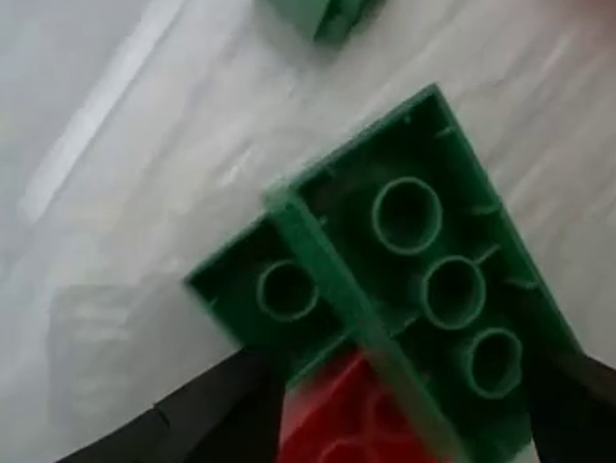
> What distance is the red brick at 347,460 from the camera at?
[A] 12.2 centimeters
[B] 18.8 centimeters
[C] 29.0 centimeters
A
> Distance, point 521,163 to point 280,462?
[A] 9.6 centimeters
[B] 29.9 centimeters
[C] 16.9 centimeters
A
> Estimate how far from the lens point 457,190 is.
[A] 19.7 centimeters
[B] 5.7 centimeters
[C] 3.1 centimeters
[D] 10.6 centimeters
D
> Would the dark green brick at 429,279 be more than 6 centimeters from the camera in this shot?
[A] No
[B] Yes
B
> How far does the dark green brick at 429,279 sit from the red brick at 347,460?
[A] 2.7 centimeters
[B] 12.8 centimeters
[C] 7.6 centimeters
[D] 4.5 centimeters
D
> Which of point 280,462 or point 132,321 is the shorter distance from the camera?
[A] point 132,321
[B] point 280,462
B
